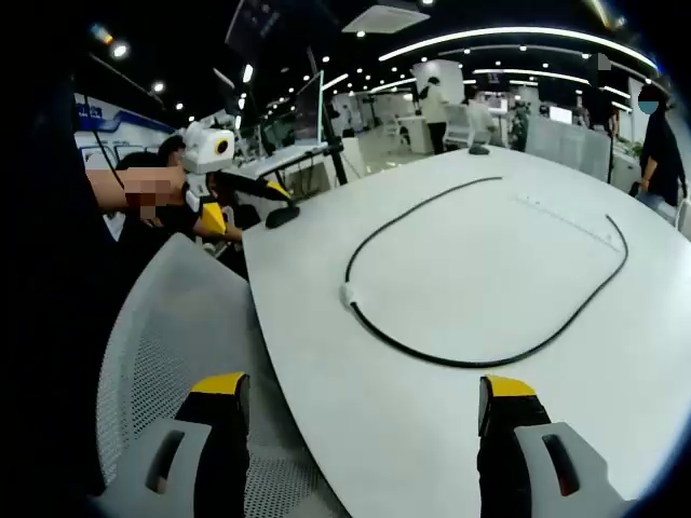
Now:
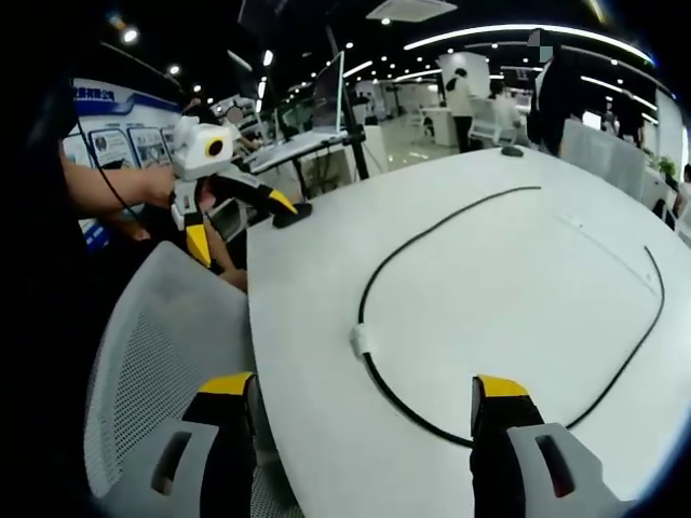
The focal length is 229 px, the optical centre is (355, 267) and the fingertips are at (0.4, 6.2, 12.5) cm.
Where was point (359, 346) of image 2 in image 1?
[346, 298]
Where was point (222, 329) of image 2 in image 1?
[230, 315]
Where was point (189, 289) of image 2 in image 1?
[197, 281]
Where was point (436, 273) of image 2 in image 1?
[410, 251]
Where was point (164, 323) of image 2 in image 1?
[175, 315]
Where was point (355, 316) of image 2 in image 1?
[342, 281]
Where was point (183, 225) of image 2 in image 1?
[198, 205]
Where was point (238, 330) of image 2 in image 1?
[243, 314]
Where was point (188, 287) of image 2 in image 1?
[196, 279]
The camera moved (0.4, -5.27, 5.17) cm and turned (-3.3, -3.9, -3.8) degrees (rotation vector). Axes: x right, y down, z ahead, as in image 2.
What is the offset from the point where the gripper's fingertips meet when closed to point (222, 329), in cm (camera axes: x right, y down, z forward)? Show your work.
Same point in image 1: (230, 315)
Lens distortion: too large to triangulate
Estimated depth ~ 26.5 cm
Right of the camera ~ -17.9 cm
Down from the camera ~ 8.4 cm
Offset = (right, down, depth) - fingertips = (-17.9, 8.4, 26.5) - (0.4, 6.2, 12.5) = (-18.3, 2.2, 14.0) cm
If I closed now, would that point be between the fingertips? no
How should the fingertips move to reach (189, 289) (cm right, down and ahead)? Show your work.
Same point in image 1: (197, 281)
Lens distortion: too large to triangulate
Estimated depth ~ 25.2 cm
Right of the camera ~ -22.6 cm
Down from the camera ~ 3.0 cm
Offset = (right, down, depth) - fingertips = (-22.6, 3.0, 25.2) - (0.4, 6.2, 12.5) = (-23.0, -3.2, 12.7) cm
If I closed now, would that point be between the fingertips? no
